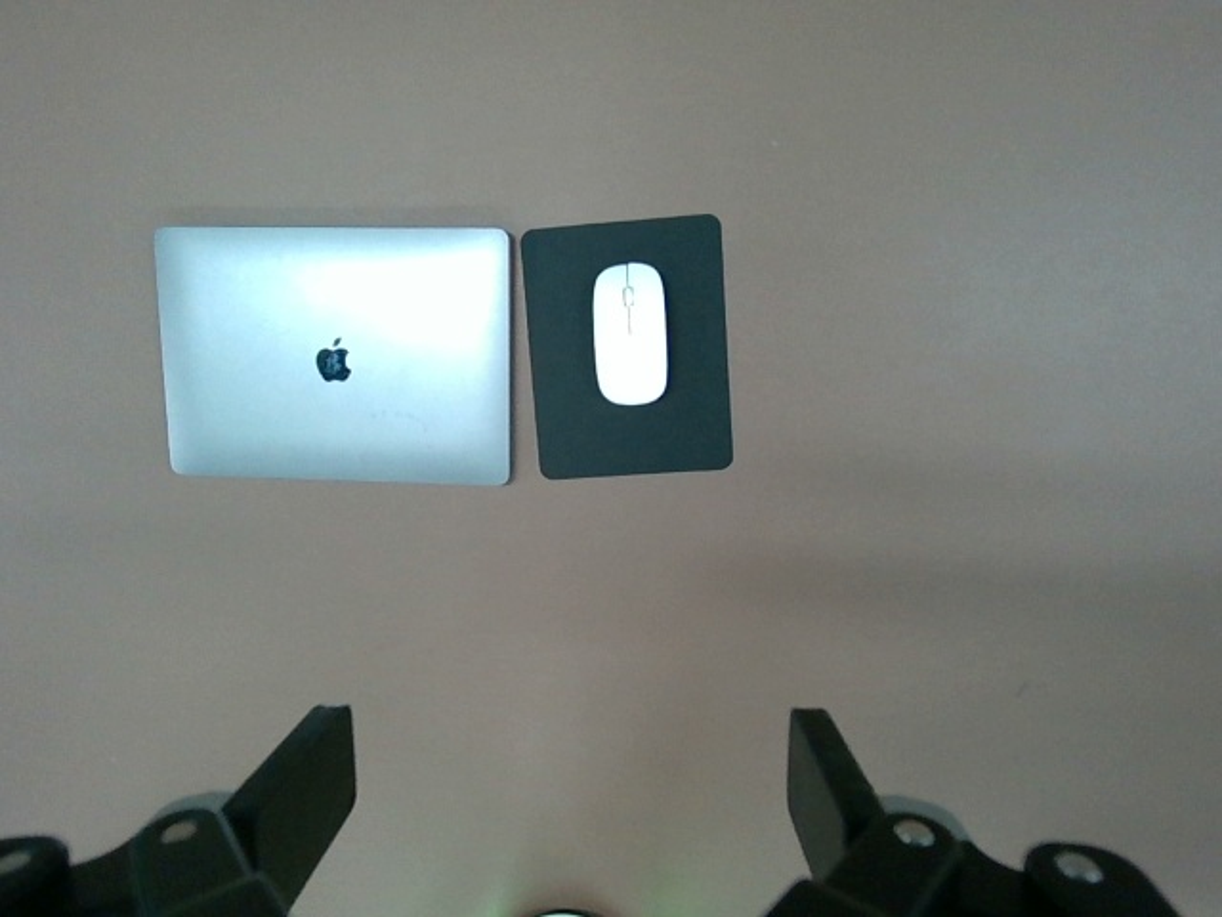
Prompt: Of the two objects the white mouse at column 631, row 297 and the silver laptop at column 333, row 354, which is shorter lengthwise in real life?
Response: the white mouse

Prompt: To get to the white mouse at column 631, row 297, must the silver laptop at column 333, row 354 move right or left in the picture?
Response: right

